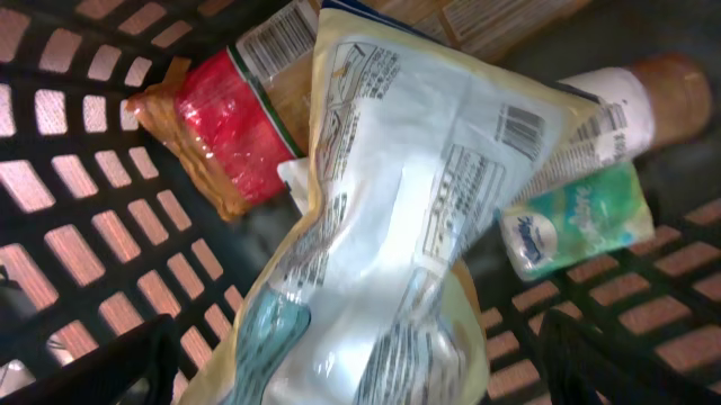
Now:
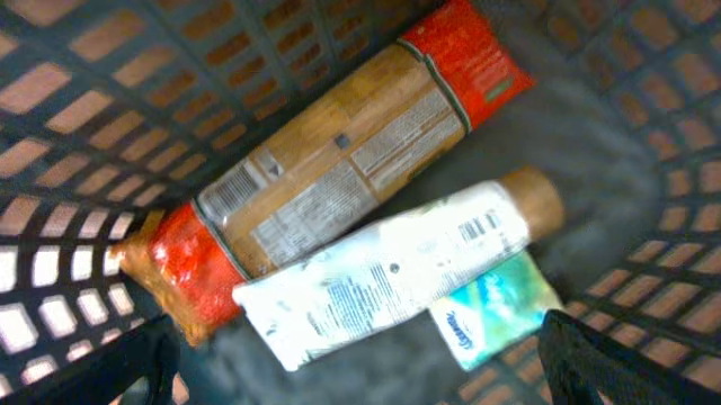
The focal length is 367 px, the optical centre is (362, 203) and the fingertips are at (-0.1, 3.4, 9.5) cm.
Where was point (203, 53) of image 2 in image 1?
out of view
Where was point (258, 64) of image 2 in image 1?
out of view
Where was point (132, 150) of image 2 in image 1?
out of view
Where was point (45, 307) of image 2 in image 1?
[57, 168]
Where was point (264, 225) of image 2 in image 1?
[321, 91]
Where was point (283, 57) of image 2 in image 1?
out of view
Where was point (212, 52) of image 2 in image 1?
out of view
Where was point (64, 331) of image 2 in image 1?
[83, 193]
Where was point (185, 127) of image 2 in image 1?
out of view
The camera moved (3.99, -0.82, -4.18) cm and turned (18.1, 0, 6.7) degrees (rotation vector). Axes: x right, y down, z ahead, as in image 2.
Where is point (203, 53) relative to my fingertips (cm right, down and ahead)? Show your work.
Same point in image 1: out of view, so can't triangulate
Estimated depth ~ 18.3 cm
Right of the camera = (x - centre x) * depth / focal length = (203 - 362) * 18.3 / 367 = -7.9 cm
Down from the camera = (y - centre y) * depth / focal length = (53 - 203) * 18.3 / 367 = -7.5 cm
From the fingertips = (right, down, depth) - fingertips = (-7.9, -7.5, 18.3) - (-0.1, 3.4, 9.5) = (-7.8, -10.9, 8.8) cm
If I closed now, would that point be between the fingertips? no
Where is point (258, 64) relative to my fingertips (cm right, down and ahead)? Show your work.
Same point in image 1: out of view, so can't triangulate
Estimated depth ~ 21.3 cm
Right of the camera = (x - centre x) * depth / focal length = (258 - 362) * 21.3 / 367 = -6.0 cm
Down from the camera = (y - centre y) * depth / focal length = (64 - 203) * 21.3 / 367 = -8.1 cm
From the fingertips = (right, down, depth) - fingertips = (-6.0, -8.1, 21.3) - (-0.1, 3.4, 9.5) = (-5.9, -11.5, 11.8) cm
If I closed now, would that point be between the fingertips? no
